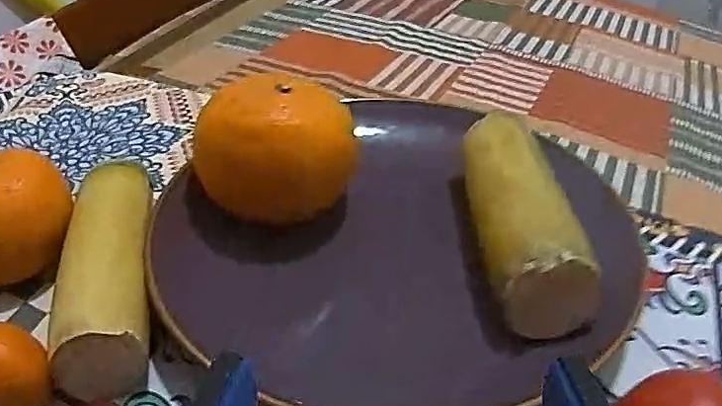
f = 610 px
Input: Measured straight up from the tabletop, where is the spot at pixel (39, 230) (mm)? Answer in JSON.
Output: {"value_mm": 26}
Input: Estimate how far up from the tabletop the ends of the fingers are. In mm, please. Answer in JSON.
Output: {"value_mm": 60}
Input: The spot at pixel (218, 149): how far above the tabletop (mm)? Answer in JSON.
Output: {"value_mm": 49}
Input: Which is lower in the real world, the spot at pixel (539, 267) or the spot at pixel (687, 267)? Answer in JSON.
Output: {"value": "spot at pixel (687, 267)"}
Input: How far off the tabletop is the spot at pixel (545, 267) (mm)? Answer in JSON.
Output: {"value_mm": 44}
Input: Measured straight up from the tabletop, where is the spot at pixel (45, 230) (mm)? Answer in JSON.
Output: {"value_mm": 25}
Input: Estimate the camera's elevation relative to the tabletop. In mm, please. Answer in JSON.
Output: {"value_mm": 167}
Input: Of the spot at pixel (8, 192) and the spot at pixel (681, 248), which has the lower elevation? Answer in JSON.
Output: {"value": "spot at pixel (681, 248)"}
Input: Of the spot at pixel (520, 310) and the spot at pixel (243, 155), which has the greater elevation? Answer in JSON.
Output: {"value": "spot at pixel (243, 155)"}
